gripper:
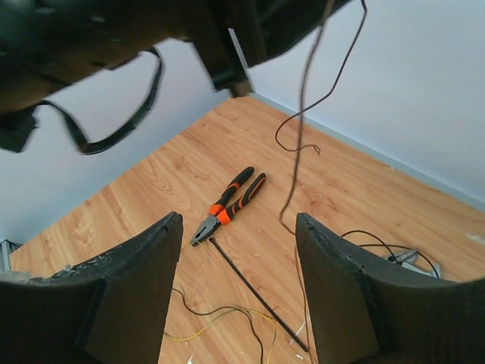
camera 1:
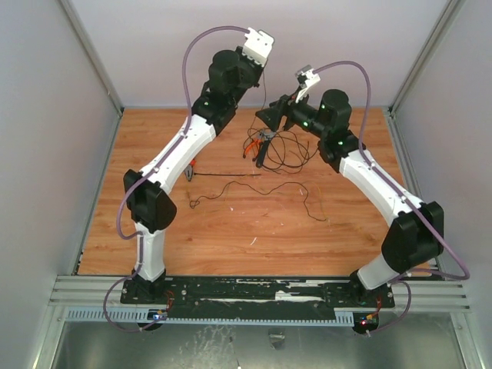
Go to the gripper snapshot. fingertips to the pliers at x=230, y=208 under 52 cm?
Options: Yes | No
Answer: Yes
